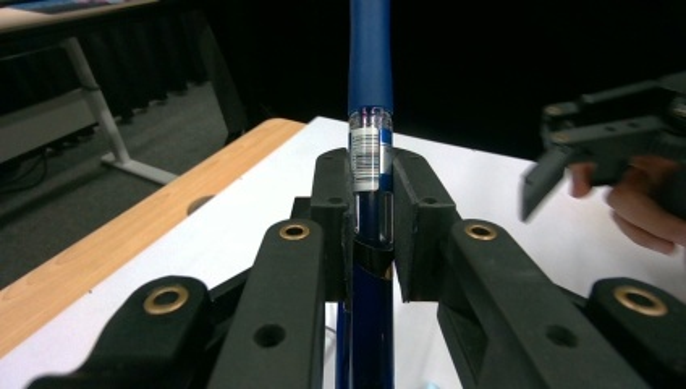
The z-distance from the camera to the point at (254, 237) is 36.3 cm.
The distance from the camera to the point at (657, 88) comes out to 18.8 cm.
Measured from the camera, the point at (636, 89) is 19.2 cm away.
The camera is separated from the point at (241, 179) by 45.0 cm.
Of the point at (311, 213) and the pen at pixel (371, 73), the camera is farther from the pen at pixel (371, 73).
